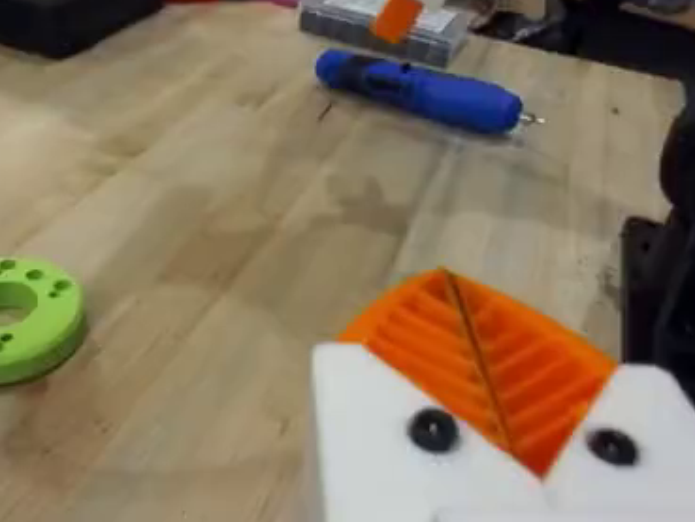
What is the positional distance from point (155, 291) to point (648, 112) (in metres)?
0.603

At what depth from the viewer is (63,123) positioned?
56.8 centimetres

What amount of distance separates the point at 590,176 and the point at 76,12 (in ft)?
1.694

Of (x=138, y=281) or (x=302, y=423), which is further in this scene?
(x=138, y=281)

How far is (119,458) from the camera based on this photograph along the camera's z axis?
1.049 feet

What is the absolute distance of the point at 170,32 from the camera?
0.771 m

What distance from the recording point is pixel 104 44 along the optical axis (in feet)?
2.355

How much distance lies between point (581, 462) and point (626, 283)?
0.418 metres

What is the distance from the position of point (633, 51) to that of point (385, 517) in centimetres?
173.2

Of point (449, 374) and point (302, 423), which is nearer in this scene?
point (449, 374)

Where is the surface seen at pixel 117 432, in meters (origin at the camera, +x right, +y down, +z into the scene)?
(-0.114, 0.085, 0.331)

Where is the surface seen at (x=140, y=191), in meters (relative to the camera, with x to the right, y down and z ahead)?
(-0.156, -0.053, 0.505)

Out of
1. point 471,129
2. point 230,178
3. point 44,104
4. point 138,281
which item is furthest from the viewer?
point 471,129

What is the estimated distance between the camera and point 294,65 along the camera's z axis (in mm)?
746

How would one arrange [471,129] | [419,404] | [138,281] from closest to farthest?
[419,404], [138,281], [471,129]

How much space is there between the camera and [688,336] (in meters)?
0.439

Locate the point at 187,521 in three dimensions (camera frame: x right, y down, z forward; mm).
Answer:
(-72, 117, 301)

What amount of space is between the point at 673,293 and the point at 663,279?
0.099 feet

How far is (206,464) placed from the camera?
1.070ft

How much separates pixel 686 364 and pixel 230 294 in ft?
0.905

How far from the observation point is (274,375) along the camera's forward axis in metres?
0.380

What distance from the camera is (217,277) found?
0.439m

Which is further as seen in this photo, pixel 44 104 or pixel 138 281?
pixel 44 104
